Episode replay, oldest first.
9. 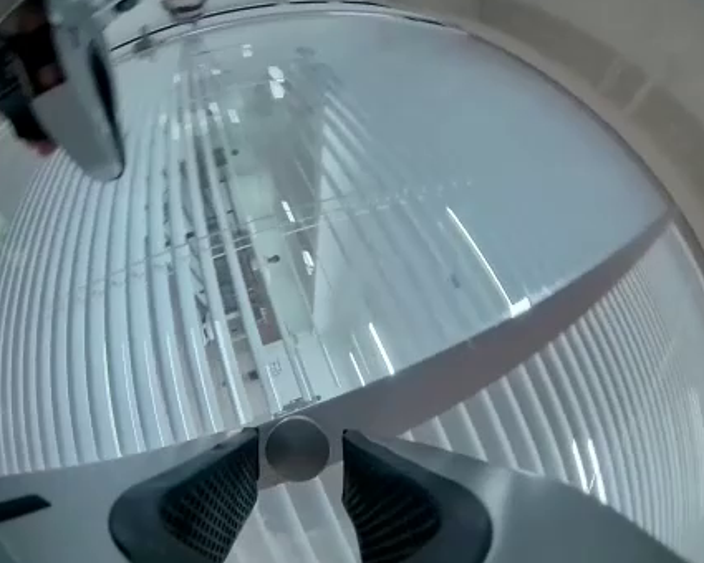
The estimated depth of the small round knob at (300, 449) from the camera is 10cm.
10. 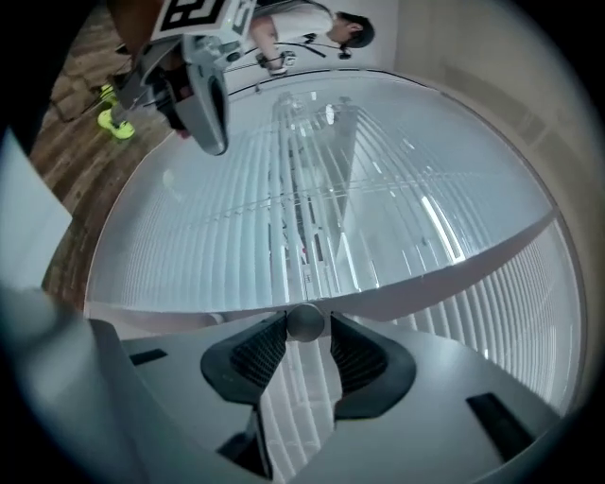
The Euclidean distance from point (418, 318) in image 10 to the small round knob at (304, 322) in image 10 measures 10cm.
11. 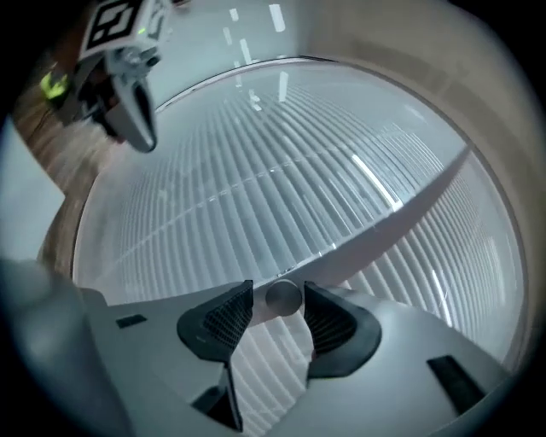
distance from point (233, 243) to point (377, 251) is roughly 17cm
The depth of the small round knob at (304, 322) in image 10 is 11cm.
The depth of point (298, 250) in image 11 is 14cm.
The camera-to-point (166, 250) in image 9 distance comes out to 17cm.
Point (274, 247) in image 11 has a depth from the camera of 15cm.
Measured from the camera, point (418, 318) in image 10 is 10cm away.
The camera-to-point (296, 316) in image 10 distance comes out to 11cm.
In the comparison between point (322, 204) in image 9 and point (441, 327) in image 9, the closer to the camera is point (441, 327) in image 9.
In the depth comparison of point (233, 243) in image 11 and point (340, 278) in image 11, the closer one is point (340, 278) in image 11.
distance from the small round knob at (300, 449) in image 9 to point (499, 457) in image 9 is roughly 12cm
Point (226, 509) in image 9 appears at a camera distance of 6cm.
